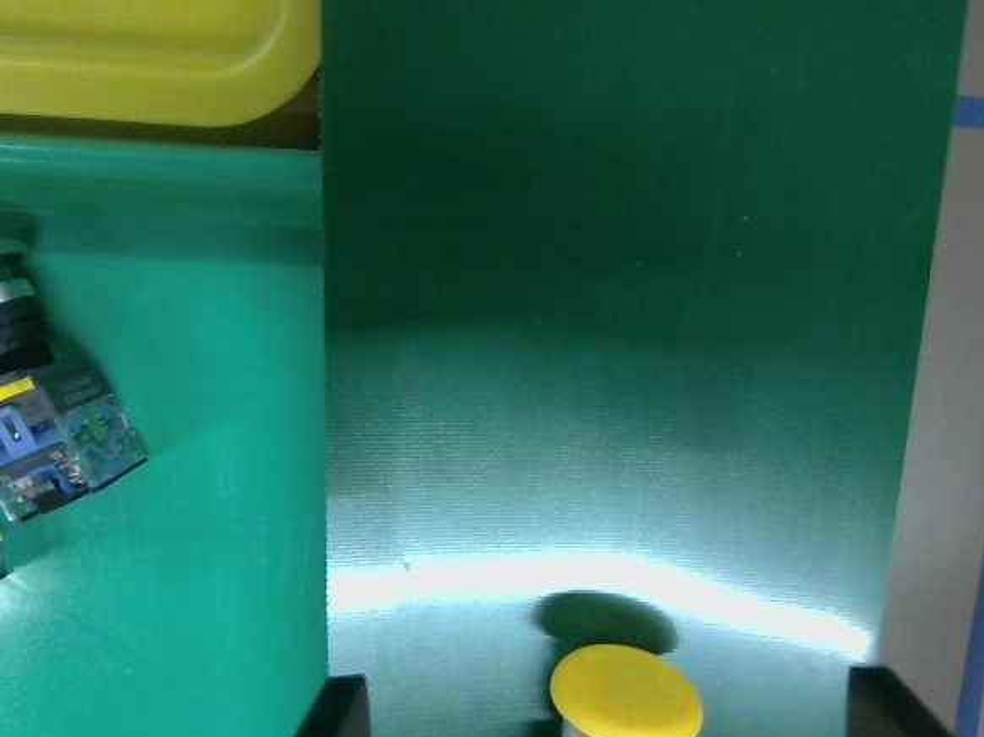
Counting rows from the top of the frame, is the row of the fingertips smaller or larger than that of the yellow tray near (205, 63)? Larger.
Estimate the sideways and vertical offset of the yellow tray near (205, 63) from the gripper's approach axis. Left by 0.109 metres, up by 0.147 metres.
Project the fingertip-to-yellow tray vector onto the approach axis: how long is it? 0.080 metres.
